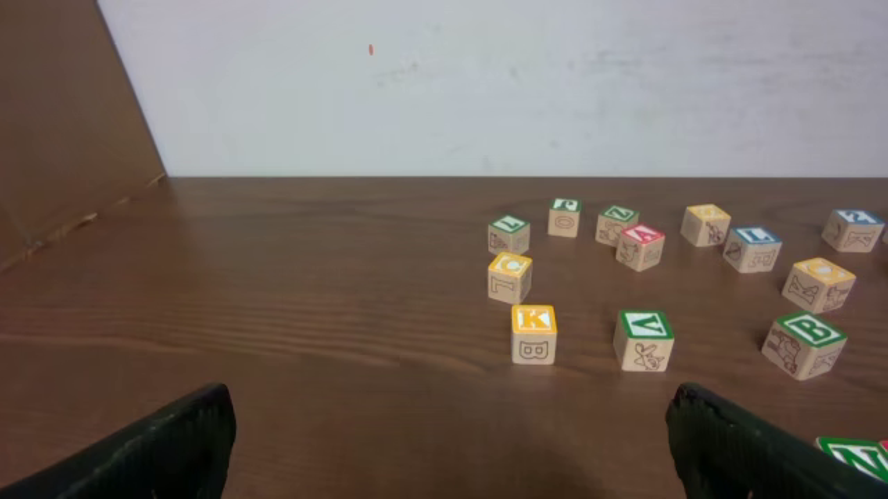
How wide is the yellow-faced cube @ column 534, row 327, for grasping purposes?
Width-wise, the yellow-faced cube @ column 534, row 327 comes in at 30mm.
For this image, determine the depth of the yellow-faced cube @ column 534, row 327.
Along the camera's viewing axis, the yellow-faced cube @ column 534, row 327 is 311mm out.
